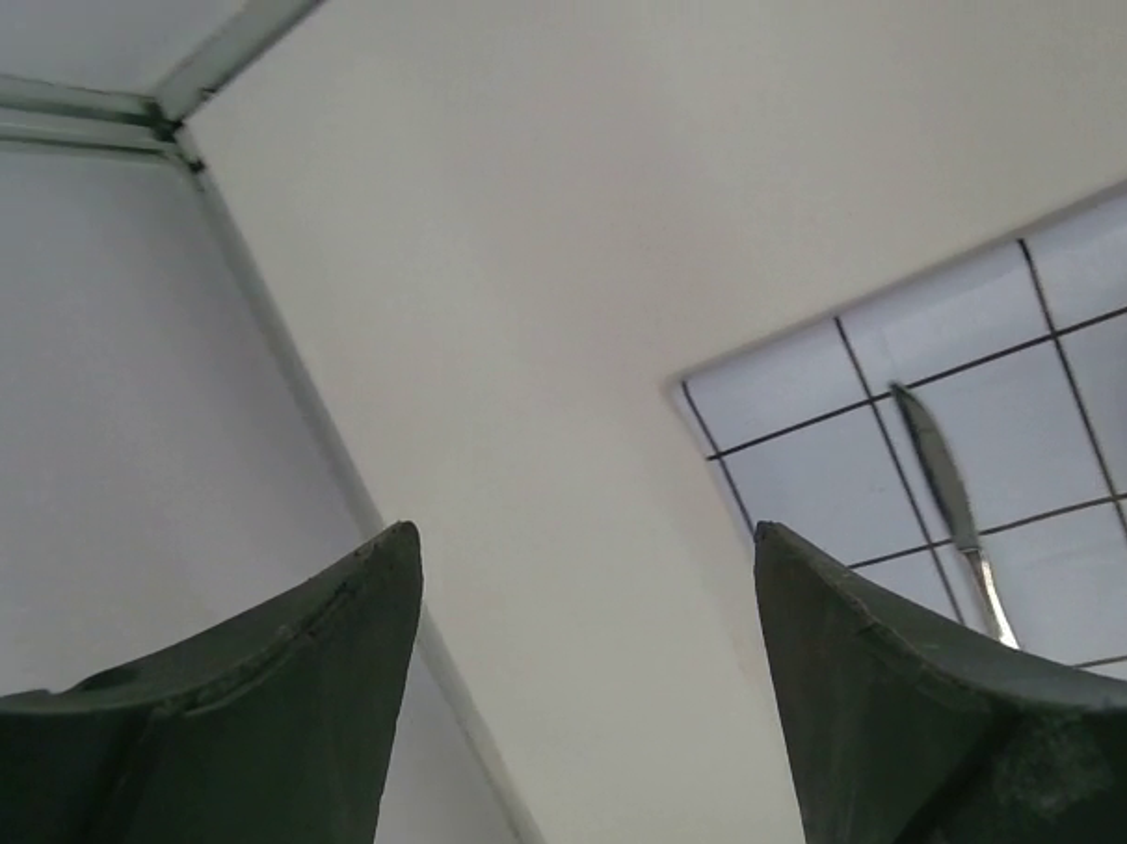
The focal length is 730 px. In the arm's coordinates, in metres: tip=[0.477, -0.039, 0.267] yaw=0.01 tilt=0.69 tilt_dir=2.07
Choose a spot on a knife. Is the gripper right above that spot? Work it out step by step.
Knife: at (954, 519)
Where the gripper would land: (766, 360)
Gap right in the image ~ 0.097 m
Gap up in the image ~ -0.076 m
Image right, in the arm's axes = (cos(yaw), sin(yaw)) = (cos(0.01), sin(0.01)) = (1.000, 0.010)
Image up, in the arm's axes = (-sin(yaw), cos(yaw)) = (-0.010, 1.000)
Move = gap right * image right + gap up * image up = 0.097 * (1.000, 0.010) + (-0.076) * (-0.010, 1.000) = (0.098, -0.075) m
Goal = tip + move = (0.477, -0.039) + (0.098, -0.075) = (0.575, -0.114) m
Length of the move = sqrt(0.098**2 + (-0.075)**2) = 0.123 m
Lined up (within 0.02 m)? 0.123 >= 0.02, so no
